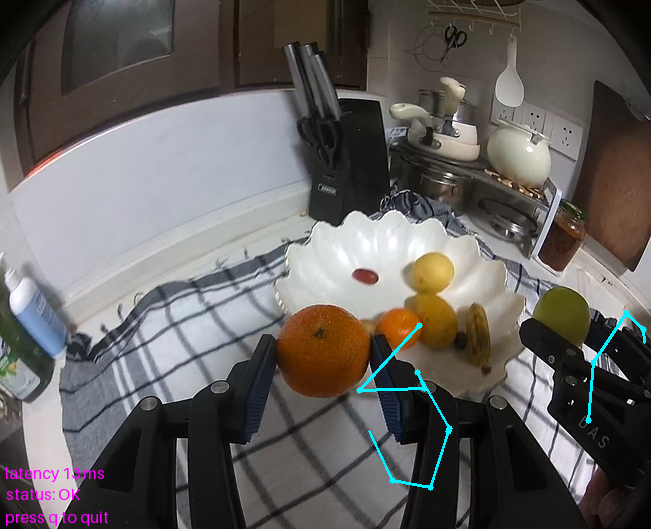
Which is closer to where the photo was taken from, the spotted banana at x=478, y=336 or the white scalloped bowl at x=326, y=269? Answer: spotted banana
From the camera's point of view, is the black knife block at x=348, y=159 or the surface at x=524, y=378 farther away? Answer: black knife block at x=348, y=159
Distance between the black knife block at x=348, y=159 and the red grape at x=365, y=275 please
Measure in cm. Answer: 19.0
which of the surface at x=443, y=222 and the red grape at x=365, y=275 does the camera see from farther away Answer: surface at x=443, y=222
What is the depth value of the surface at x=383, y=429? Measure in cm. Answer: 19.6
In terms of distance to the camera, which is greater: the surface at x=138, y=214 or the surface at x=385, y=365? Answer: surface at x=138, y=214
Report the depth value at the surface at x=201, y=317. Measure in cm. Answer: 29.2
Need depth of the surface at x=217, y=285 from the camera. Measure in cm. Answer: 33.4
